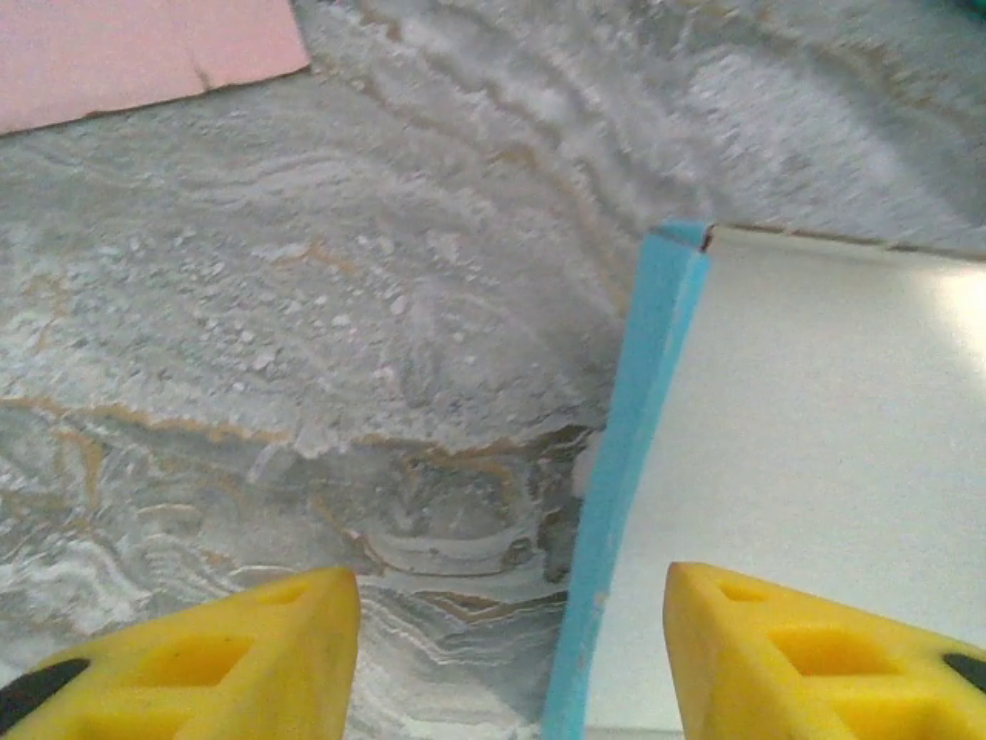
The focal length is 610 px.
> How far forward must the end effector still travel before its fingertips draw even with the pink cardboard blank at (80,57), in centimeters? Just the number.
10.5
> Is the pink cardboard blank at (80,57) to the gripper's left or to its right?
left
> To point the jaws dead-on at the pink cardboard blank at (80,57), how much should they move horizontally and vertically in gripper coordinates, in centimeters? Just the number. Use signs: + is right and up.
[-11.1, 7.8]
